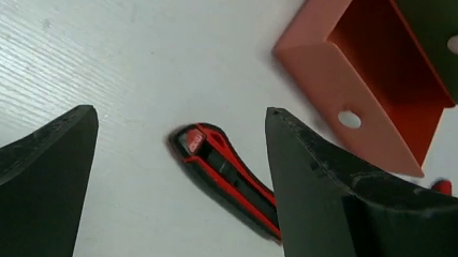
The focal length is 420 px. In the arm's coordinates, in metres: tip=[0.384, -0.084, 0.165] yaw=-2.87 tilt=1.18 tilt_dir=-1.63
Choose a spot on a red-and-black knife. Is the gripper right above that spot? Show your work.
Red-and-black knife: pixel (201, 145)
Where the gripper would land: (41, 127)
Gap right in the image: about 0.114 m
Gap up in the image: about -0.010 m
Image right, in the arm's axes = (cos(yaw), sin(yaw)) = (cos(-2.87), sin(-2.87)) = (-0.963, -0.268)
Image up, in the arm's axes = (-sin(yaw), cos(yaw)) = (0.268, -0.963)
Move = gap right * image right + gap up * image up = 0.114 * (-0.963, -0.268) + (-0.010) * (0.268, -0.963) = (-0.112, -0.021) m
Goal = tip + move = (0.384, -0.084) + (-0.112, -0.021) = (0.272, -0.105) m
Distance to move = sqrt((-0.112)^2 + (-0.021)^2) = 0.114 m
Lined up (within 0.02 m)? 0.114 >= 0.02, so no
